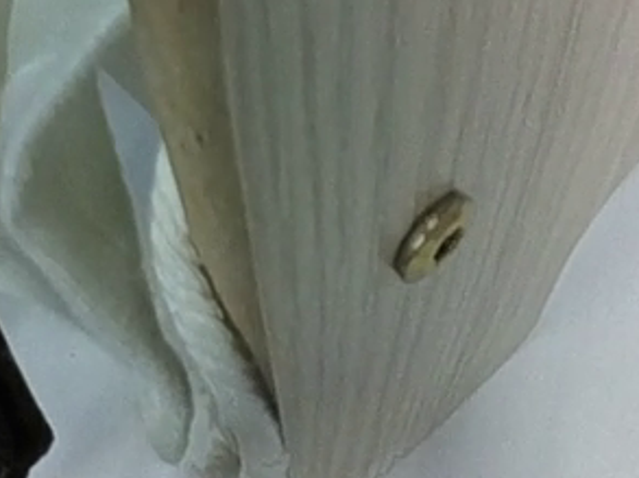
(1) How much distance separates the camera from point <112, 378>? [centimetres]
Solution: 17.6
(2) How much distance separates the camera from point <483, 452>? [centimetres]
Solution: 17.2
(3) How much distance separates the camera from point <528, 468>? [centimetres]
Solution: 17.0
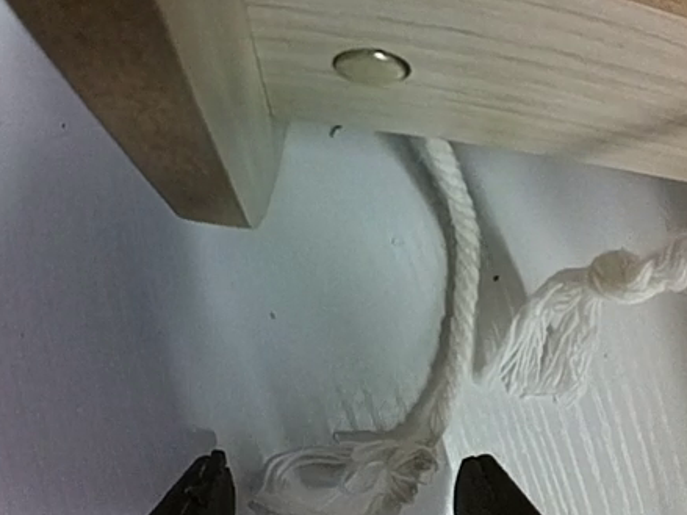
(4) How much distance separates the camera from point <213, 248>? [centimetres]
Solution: 11.1
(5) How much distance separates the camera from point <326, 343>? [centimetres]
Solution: 11.1
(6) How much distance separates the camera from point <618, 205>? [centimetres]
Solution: 12.8
